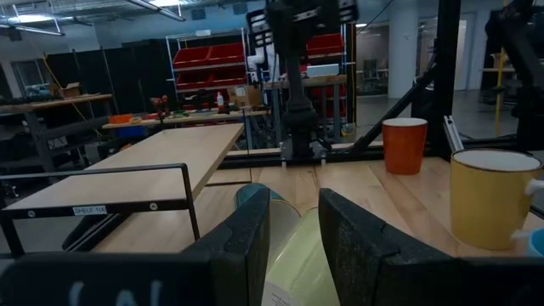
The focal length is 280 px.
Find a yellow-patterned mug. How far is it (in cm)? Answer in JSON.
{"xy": [495, 185], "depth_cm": 33.5}
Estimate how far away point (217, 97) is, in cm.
352.1
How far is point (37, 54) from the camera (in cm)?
433.5
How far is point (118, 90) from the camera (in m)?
4.383
